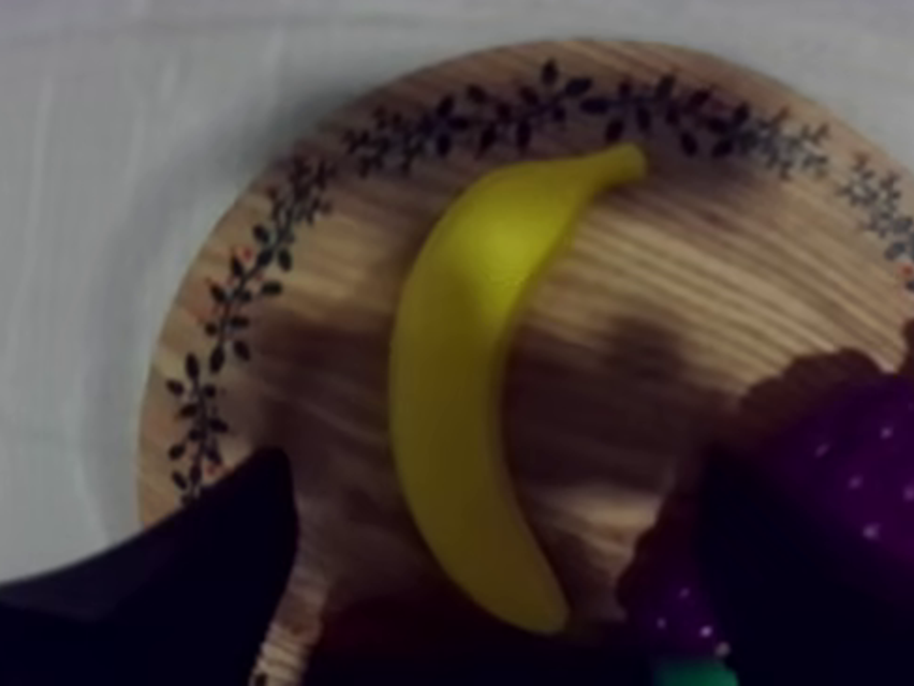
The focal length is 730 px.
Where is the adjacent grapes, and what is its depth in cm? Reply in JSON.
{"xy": [868, 480], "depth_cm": 17.1}
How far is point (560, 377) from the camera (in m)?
0.224
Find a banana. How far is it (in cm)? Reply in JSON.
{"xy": [465, 413], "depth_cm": 19.5}
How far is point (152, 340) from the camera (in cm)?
23.9
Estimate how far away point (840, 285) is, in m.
0.210
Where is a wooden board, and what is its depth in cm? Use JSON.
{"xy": [755, 225], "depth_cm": 21.1}
